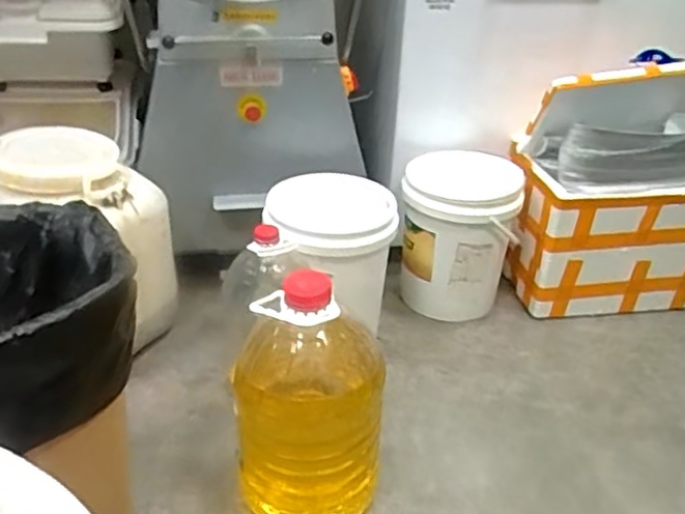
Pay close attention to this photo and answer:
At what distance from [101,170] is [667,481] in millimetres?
1305

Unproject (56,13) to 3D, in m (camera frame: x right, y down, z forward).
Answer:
(-0.657, -0.558, 1.534)

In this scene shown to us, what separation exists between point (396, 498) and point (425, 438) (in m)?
0.171

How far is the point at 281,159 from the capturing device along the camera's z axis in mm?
1595

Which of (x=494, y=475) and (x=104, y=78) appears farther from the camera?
(x=104, y=78)

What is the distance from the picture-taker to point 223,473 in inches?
50.31

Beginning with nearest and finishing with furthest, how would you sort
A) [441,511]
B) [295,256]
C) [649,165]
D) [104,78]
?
[441,511] < [295,256] < [649,165] < [104,78]

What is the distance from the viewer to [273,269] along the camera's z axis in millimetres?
1340

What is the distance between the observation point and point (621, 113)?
4.931 feet

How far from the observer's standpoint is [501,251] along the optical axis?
1.593m

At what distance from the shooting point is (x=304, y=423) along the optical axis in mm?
1077

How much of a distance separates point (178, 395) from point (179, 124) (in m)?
0.644

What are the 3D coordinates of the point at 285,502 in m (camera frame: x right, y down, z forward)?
(-0.095, 0.410, 1.116)

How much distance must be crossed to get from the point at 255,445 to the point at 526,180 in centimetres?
98.0

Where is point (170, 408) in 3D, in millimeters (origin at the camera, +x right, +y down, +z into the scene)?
(-372, 328, 1443)

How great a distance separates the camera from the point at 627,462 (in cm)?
136.1

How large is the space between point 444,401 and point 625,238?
23.65 inches

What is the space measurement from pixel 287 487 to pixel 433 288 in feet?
2.450

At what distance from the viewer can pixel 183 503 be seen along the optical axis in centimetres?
123.3

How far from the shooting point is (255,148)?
1595mm

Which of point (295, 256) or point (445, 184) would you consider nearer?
point (295, 256)

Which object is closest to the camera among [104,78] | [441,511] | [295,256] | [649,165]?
[441,511]

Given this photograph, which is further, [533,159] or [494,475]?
[533,159]
